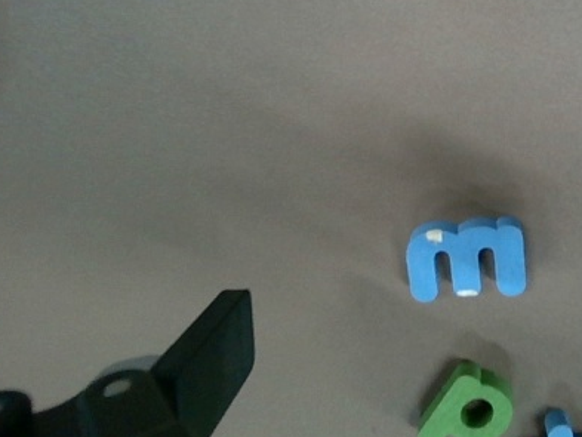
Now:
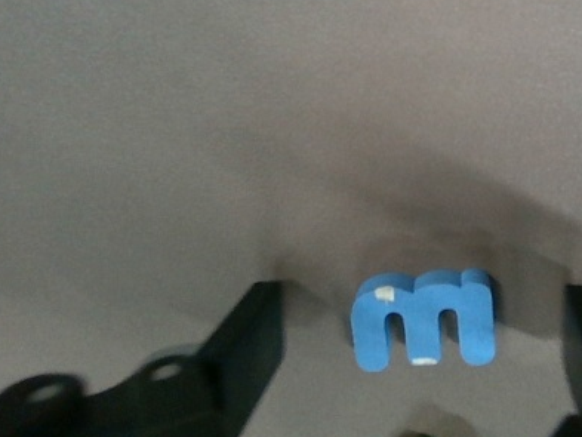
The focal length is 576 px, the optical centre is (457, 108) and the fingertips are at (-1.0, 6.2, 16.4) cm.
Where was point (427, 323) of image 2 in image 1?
[469, 260]
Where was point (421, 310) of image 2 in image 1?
[464, 249]
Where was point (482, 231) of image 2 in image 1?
[512, 184]
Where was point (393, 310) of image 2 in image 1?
[441, 249]
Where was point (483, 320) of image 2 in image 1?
[515, 258]
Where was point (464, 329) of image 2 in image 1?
[499, 265]
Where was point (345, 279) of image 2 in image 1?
[402, 223]
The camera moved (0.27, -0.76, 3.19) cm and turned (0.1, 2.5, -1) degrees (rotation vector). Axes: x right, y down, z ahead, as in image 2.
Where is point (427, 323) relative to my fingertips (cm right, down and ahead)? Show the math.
Same point in image 1: (469, 260)
Lens distortion: small
Without the rotation = (469, 260) rotated by (-0.1, -2.5, 1) degrees = (441, 261)
Parallax in y = 261 - 323 = -62 px
Pixels from centre = 261 - 108 = 153 px
Depth = (focal length * move down - pixels from centre * move ahead) / parallax = (576 * (-0.76) - 153 * 3.19) / (-62) = (-437.76 - 488.07) / (-62) = -925.83 / (-62) = 14.9 cm
Right of the camera = (x - centre x) * depth / focal length = (427 - 457) * 14.9 / 576 = -0.8 cm
Down from the camera = (y - centre y) * depth / focal length = (323 - 108) * 14.9 / 576 = 5.6 cm
Offset = (right, down, depth) - fingertips = (-0.8, 5.6, 14.9) - (-1.0, 6.2, 16.4) = (0.2, -0.6, -1.5) cm
Between the fingers? yes
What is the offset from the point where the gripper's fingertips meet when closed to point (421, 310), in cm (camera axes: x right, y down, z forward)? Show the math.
Same point in image 1: (464, 249)
Lens distortion: small
Without the rotation = (464, 249) rotated by (-0.1, -2.5, 1) degrees = (436, 250)
Parallax in y = 250 - 310 = -60 px
Pixels from centre = 250 - 108 = 142 px
Depth = (focal length * move down - pixels from centre * move ahead) / parallax = (576 * (-0.76) - 142 * 3.19) / (-60) = (-437.76 - 452.98) / (-60) = -890.74 / (-60) = 14.8 cm
Right of the camera = (x - centre x) * depth / focal length = (421 - 457) * 14.8 / 576 = -0.9 cm
Down from the camera = (y - centre y) * depth / focal length = (310 - 108) * 14.8 / 576 = 5.2 cm
Offset = (right, down, depth) - fingertips = (-0.9, 5.2, 14.8) - (-1.0, 6.2, 16.4) = (0.1, -1.0, -1.6) cm
Between the fingers? maybe
